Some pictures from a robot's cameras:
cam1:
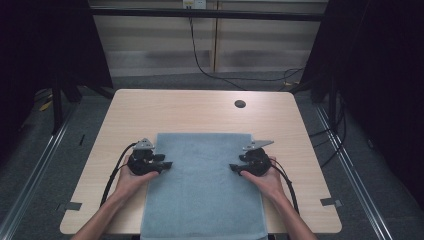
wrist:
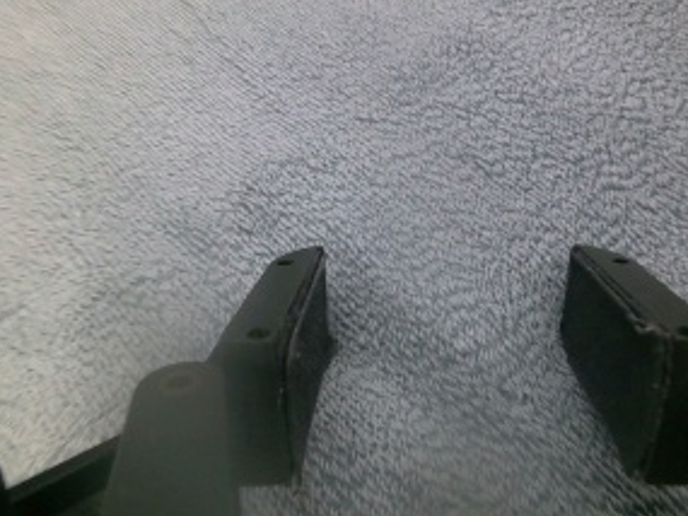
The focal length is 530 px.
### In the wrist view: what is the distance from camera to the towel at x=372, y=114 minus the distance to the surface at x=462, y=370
0.050 meters

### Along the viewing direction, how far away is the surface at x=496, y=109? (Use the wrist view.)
0.136 meters

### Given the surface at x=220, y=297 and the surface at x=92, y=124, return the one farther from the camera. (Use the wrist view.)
the surface at x=92, y=124

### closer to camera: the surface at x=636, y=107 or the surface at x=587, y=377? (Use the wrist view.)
the surface at x=587, y=377

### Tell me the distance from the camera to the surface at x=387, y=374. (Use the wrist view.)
0.103 meters

